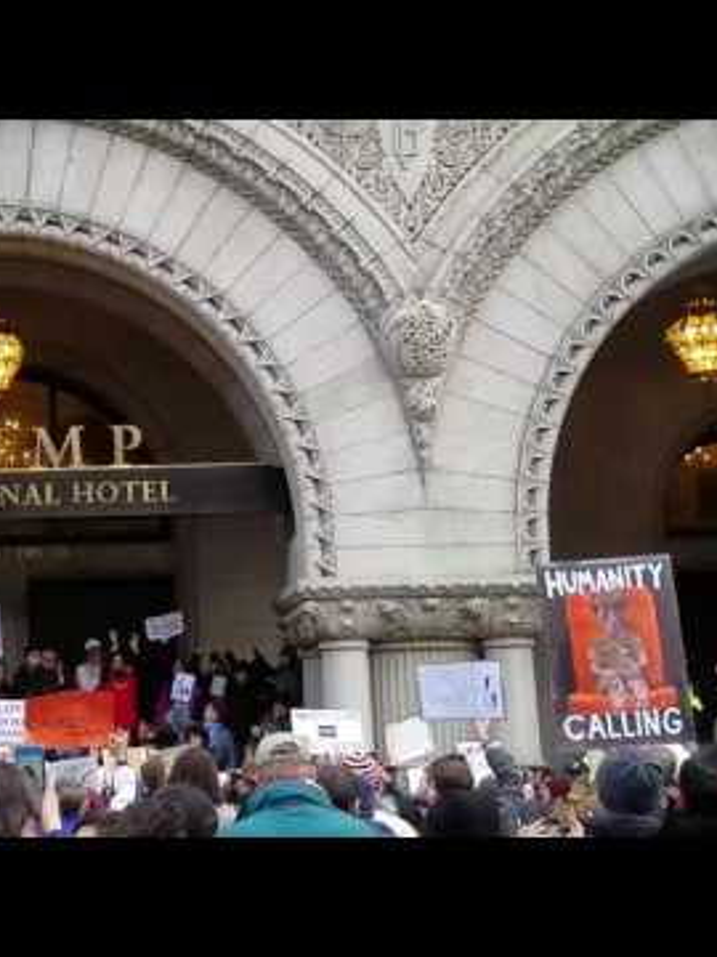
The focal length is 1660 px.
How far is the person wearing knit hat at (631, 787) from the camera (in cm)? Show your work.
Opposite edges: (626, 748), (626, 837)
True size ≈ 32.8 cm
Size in the image = 837 − 748 = 89 px
Depth = focal length × true size / size in the image = 1660 × 32.8 / 89 = 611.8 cm
